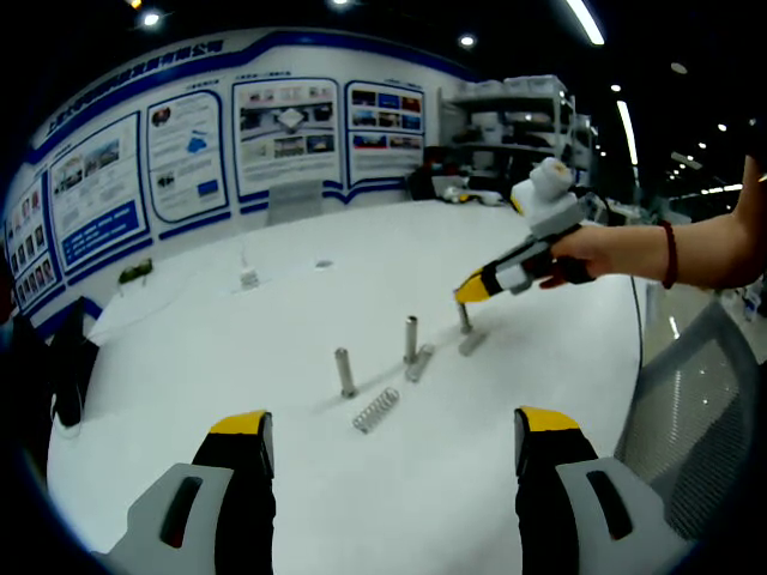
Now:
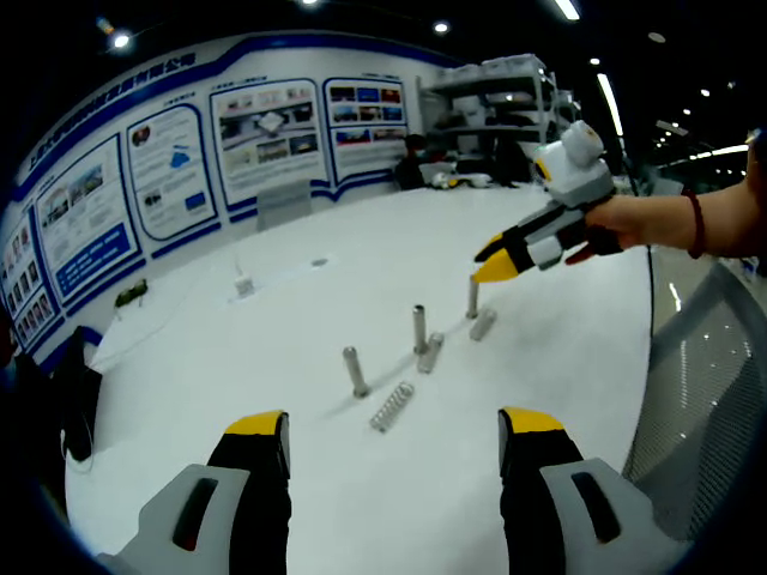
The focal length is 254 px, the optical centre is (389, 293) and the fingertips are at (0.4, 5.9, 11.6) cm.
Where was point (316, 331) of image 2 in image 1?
[313, 330]
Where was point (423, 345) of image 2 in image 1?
[413, 355]
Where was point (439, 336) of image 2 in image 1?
[429, 347]
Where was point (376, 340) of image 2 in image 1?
[369, 343]
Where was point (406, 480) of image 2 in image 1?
[384, 481]
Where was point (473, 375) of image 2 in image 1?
[459, 388]
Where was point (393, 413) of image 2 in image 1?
[377, 416]
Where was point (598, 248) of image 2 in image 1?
[570, 276]
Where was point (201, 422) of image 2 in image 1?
[192, 405]
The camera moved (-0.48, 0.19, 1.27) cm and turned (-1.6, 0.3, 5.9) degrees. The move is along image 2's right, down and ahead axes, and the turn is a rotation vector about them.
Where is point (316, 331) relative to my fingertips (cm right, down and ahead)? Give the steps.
Match in image 1: (313, 330)
Lens distortion: small
Without the rotation = (313, 330) rotated by (1.6, -0.3, -5.9) degrees = (316, 330)
Disparity in y = 330 - 331 = -1 px, too small to triangulate
Estimated depth ~ 33.4 cm
Right of the camera ~ -9.9 cm
Down from the camera ~ 5.1 cm
From the fingertips = (right, down, depth) - fingertips = (-9.9, 5.1, 33.4) - (0.4, 5.9, 11.6) = (-10.3, -0.8, 21.8) cm
Would closing now pinch that exact spot? no
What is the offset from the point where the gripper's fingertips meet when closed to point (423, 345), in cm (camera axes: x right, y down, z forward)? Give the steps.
Match in image 1: (413, 355)
Lens distortion: small
Without the rotation = (413, 355) rotated by (1.6, -0.3, -5.9) degrees = (417, 345)
Disparity in x = 417 - 423 = -6 px, too small to triangulate
Estimated depth ~ 27.3 cm
Right of the camera = (x - centre x) * depth / focal length = (423 - 389) * 27.3 / 254 = 3.7 cm
Down from the camera = (y - centre y) * depth / focal length = (345 - 293) * 27.3 / 254 = 5.6 cm
From the fingertips = (right, down, depth) - fingertips = (3.7, 5.6, 27.3) - (0.4, 5.9, 11.6) = (3.3, -0.3, 15.7) cm
Would closing now pinch that exact spot? no
